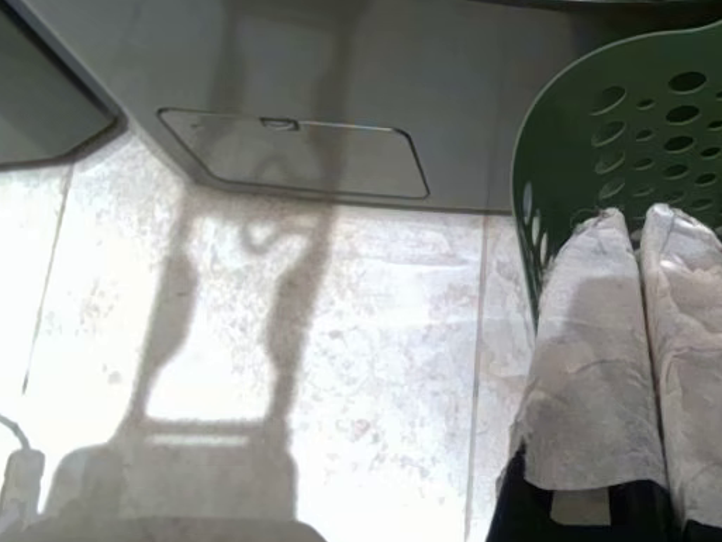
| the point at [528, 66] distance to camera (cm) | 47.6 |
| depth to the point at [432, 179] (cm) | 64.7 |
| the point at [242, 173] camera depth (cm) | 69.4 |
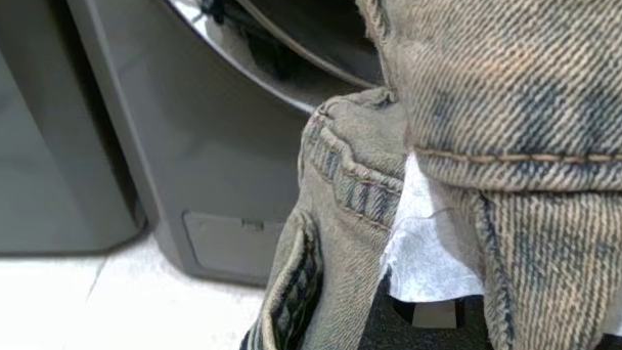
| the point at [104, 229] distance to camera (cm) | 87.7 |
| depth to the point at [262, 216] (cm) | 74.6 |
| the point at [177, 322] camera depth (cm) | 84.8 |
